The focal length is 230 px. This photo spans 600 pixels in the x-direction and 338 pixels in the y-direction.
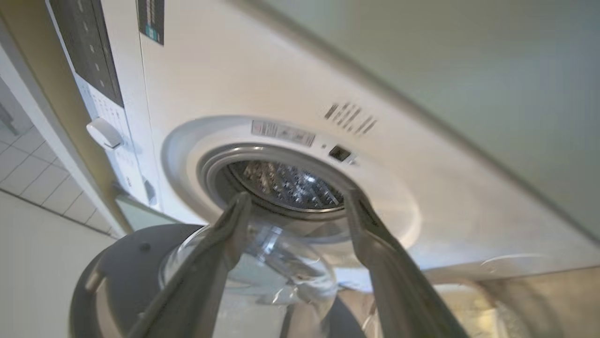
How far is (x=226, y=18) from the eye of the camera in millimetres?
180

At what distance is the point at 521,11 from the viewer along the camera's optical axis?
0.416 ft

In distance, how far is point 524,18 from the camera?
0.128 m

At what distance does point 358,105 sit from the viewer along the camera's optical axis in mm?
204

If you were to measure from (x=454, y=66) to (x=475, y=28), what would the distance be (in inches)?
1.05

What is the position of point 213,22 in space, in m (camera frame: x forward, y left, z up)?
(0.186, 0.069, 0.120)

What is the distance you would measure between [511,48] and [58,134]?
1.998 ft

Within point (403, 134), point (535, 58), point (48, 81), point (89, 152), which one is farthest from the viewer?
point (89, 152)

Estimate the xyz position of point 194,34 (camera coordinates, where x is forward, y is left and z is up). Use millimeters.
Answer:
(199, 90, 118)

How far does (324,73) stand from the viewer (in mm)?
192

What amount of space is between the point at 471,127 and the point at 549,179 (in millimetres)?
106

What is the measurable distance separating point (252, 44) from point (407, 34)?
12.0 cm

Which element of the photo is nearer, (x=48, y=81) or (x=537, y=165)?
(x=537, y=165)

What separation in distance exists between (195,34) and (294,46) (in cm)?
9.0

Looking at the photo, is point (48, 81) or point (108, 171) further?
point (108, 171)

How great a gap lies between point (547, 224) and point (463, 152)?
168 mm

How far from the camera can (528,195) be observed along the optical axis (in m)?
0.234

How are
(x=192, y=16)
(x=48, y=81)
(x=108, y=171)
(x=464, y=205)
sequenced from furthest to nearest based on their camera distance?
(x=108, y=171)
(x=48, y=81)
(x=464, y=205)
(x=192, y=16)

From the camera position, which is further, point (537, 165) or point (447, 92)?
point (537, 165)

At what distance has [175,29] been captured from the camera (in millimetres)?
199

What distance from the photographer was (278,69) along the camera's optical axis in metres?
0.200

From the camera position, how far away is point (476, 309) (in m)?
0.451

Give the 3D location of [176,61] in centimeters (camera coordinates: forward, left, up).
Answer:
(22.7, 12.1, 10.7)
